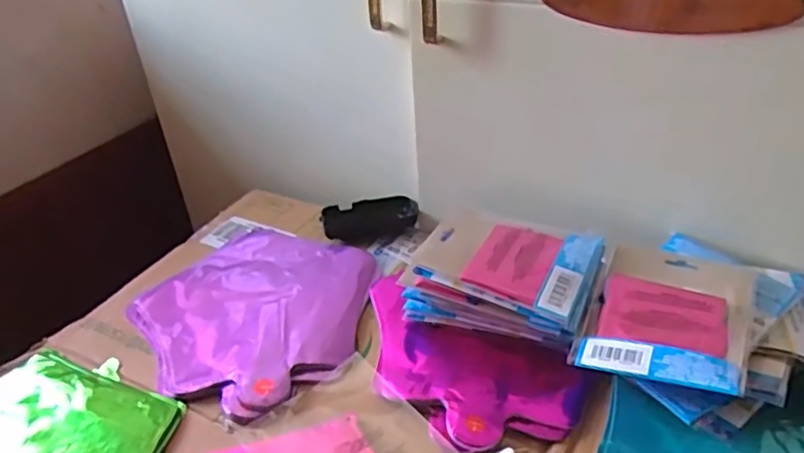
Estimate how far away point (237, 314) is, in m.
0.60
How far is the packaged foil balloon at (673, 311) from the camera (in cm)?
50.5
